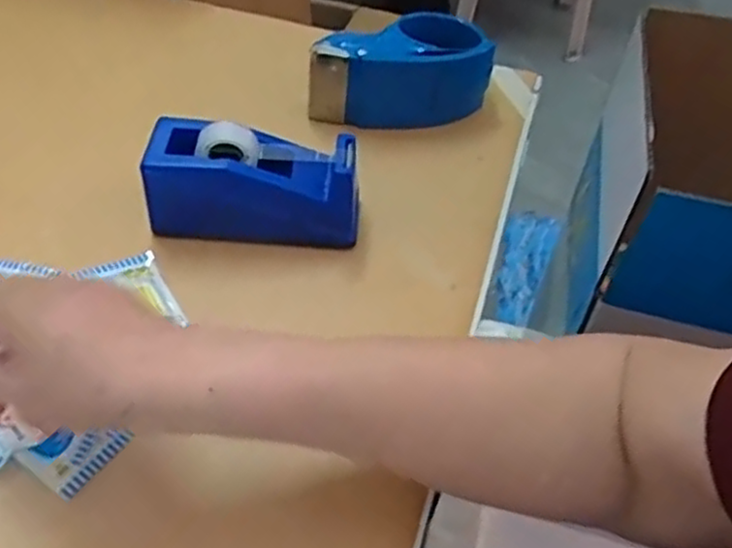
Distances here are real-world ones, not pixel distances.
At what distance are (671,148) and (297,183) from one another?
428mm

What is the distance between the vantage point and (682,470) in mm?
323

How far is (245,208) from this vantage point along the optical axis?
50.7 cm

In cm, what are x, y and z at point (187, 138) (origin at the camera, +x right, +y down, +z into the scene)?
(-12.5, -9.5, 49.9)

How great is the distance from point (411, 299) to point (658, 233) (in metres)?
0.17

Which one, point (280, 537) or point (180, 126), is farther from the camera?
point (180, 126)

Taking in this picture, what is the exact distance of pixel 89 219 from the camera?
54.0cm

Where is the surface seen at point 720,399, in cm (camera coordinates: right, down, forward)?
(14.8, 5.2, 31.6)

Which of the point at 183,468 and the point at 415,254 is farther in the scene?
the point at 415,254

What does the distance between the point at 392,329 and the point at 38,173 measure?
12.88 inches

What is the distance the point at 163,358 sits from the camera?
320mm

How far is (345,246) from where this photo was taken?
20.75 inches

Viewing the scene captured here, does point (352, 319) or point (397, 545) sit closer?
point (397, 545)

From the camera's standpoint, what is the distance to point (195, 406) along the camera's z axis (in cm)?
31.2

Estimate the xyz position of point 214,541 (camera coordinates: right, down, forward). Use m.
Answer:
(-0.083, 0.147, 0.399)

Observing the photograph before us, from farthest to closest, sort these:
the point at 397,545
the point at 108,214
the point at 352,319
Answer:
the point at 108,214, the point at 352,319, the point at 397,545

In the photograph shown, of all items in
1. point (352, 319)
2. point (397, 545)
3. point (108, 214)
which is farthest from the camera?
point (108, 214)

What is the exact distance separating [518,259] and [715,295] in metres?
0.69

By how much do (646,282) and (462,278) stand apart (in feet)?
0.40

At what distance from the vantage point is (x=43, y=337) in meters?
0.31

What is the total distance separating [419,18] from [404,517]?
1.410ft

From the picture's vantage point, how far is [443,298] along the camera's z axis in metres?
0.51

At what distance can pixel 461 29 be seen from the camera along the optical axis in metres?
0.65
